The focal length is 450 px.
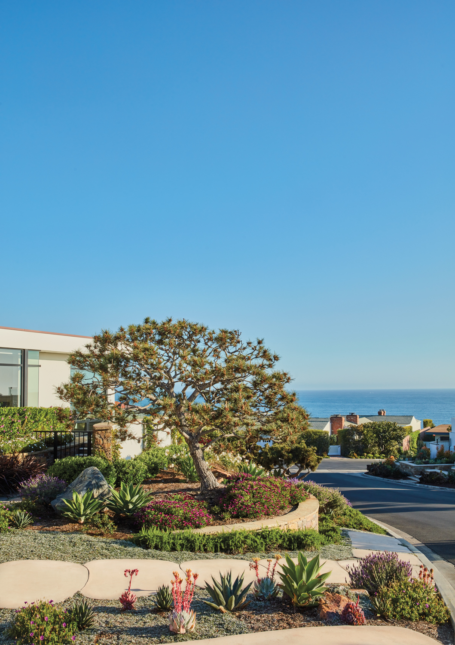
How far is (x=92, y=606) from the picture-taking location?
5156mm

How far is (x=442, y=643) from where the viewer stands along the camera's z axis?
4902 millimetres

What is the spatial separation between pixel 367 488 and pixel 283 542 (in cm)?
1632

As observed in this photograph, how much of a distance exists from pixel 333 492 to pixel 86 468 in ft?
22.1

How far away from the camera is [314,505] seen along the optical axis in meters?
10.6

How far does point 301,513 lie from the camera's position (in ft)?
31.7

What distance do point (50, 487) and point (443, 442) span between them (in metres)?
49.1

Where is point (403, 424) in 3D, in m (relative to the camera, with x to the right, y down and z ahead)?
(25.66, 14.84, 66.19)

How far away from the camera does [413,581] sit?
5965 mm

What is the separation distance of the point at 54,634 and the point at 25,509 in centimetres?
564

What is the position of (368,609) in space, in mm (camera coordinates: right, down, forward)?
(1723, 3512, 5543)

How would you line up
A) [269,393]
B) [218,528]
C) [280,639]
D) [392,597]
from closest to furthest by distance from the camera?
[280,639]
[392,597]
[218,528]
[269,393]

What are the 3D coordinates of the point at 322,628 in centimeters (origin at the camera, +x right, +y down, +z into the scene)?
(102, 328, 486)

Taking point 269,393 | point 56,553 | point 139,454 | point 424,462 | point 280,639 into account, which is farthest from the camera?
point 424,462

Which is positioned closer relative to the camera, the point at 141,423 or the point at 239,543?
the point at 239,543

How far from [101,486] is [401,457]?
115 feet

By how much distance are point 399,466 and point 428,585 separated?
26.1 meters

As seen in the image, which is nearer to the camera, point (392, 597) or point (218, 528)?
point (392, 597)

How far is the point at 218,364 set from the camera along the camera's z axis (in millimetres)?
9844

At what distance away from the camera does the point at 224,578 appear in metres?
5.26

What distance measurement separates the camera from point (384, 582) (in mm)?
5793

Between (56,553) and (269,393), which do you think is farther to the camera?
(269,393)

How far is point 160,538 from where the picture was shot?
7684mm
